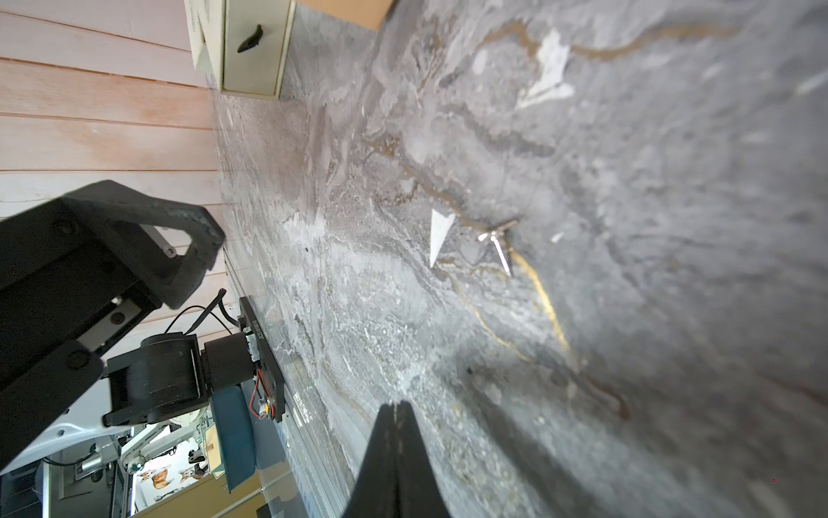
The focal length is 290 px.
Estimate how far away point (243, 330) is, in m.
0.40
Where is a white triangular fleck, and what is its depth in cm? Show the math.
Location: (441, 223)
Edges: (432, 266), (443, 215)
Apparent size = sqrt((443 - 432)^2 + (266 - 215)^2) = 52 px
Real size ≈ 1.7 cm
Distance from the camera = focal length * real size / apparent size = 290 * 1.7 / 52 = 9.5 cm
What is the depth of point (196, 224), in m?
0.12
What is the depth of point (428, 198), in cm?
9.9
